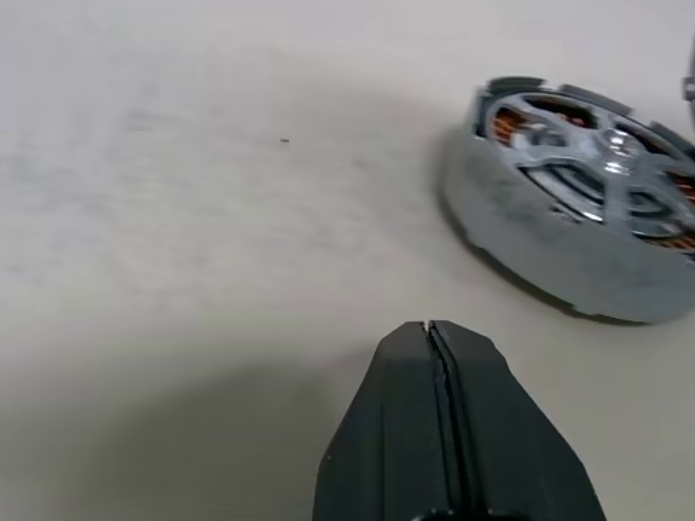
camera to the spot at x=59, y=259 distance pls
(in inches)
Looking through the camera, the spot at x=59, y=259 is about 4.9in away.

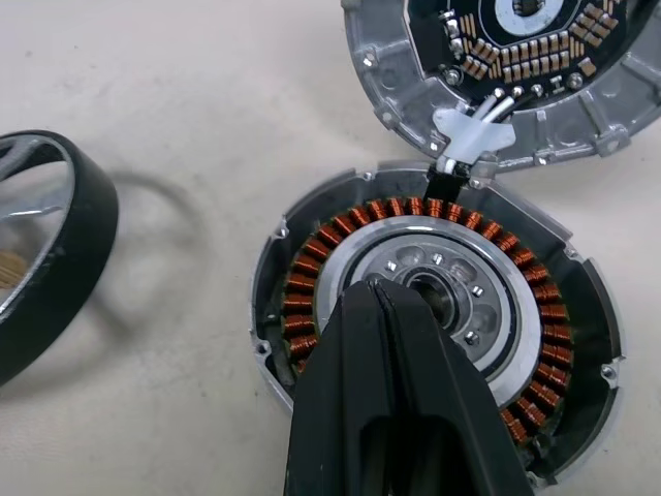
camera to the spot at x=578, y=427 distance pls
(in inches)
Looking through the camera, the spot at x=578, y=427 is about 3.6in away.

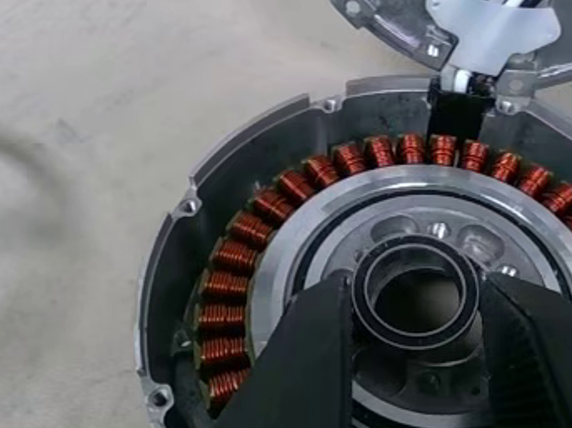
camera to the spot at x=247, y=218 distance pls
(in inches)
Looking through the camera, the spot at x=247, y=218 is about 4.6in away.

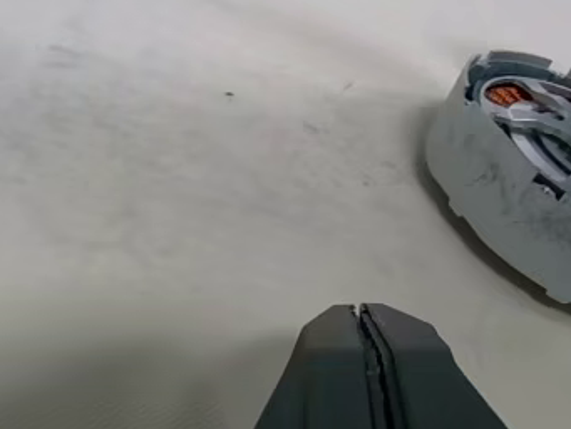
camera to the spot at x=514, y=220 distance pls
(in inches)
Looking through the camera, the spot at x=514, y=220 is about 6.3in away.

